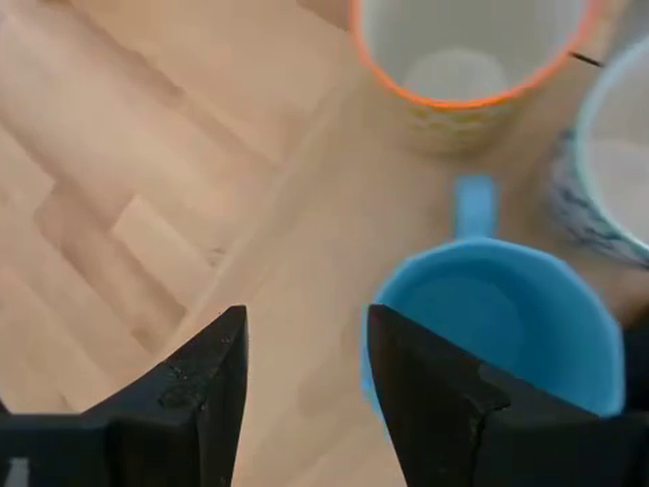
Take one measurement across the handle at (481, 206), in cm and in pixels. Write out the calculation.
True size ≈ 1.5 cm
Endpoints: (456, 206), (496, 206)
Size in the image = 496 - 456 = 40 px
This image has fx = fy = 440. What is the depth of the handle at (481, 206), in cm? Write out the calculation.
Depth = focal length * true size / size in the image = 440 * 1.5 / 40 = 16.5 cm
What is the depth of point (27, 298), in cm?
41.5
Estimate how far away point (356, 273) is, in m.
0.27
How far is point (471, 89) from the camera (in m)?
0.26
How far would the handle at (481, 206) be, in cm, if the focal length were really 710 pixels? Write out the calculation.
Depth = focal length * true size / size in the image = 710 * 1.5 / 40 = 26.6 cm
